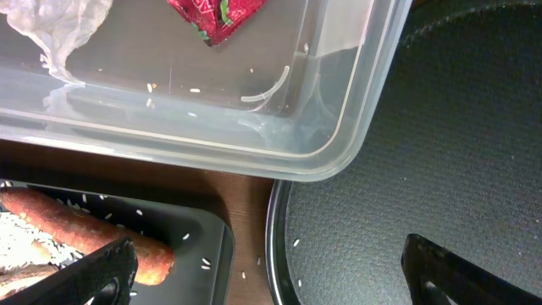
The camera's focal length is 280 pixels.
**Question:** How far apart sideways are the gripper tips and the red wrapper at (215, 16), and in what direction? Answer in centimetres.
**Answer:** left 3.3 cm

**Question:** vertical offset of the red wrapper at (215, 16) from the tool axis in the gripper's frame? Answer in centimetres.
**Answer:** up 7.3 cm

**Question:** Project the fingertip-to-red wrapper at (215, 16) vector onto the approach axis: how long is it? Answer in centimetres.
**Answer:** 11.4 cm

